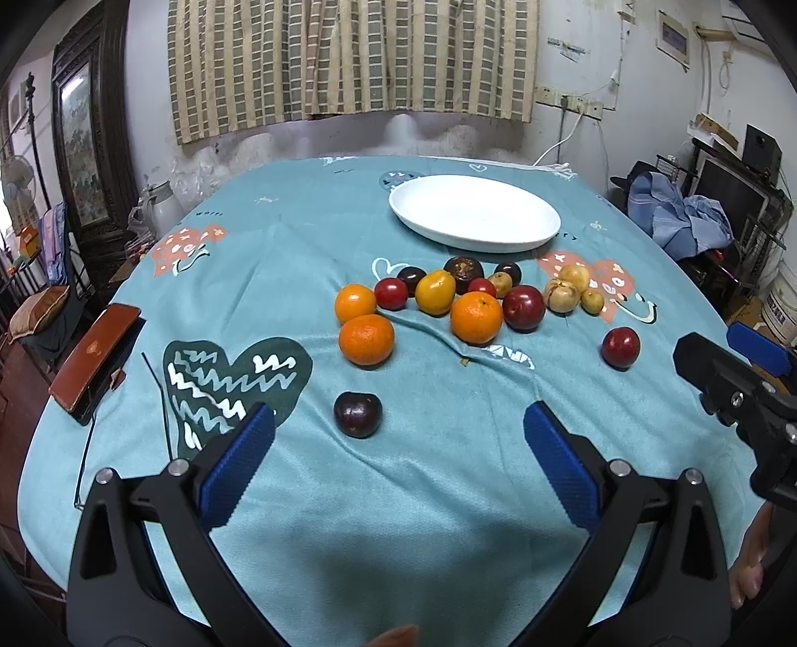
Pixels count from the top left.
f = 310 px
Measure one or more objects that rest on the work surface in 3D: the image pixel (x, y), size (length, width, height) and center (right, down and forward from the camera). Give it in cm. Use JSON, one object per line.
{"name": "dark purple plum", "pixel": [357, 415], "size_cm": [3.1, 2.6, 1.9], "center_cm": [-2.7, 6.2, 19.7]}

